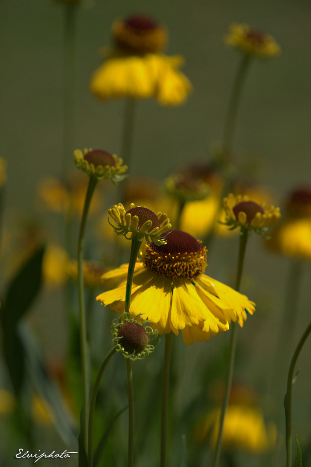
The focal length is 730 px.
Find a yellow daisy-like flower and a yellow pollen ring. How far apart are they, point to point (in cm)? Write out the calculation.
Yellow daisy-like flower: at (177, 292), depth ≈ 20.7 cm
Yellow pollen ring: at (176, 263), depth ≈ 20.9 cm
Offset across the image ≈ 0.8 cm
Depth offset = 20.9 − 20.7 = 0.2 cm
Total distance = √(offset across the image² + depth offset²) = √(0.8² + 0.2²) = 0.8 cm
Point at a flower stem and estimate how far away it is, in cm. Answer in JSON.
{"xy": [83, 308], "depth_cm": 20.9}
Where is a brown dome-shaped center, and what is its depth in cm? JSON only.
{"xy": [177, 244], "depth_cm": 21.0}
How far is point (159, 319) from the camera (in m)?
0.194
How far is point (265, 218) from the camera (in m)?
0.210
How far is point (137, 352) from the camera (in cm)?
18.1
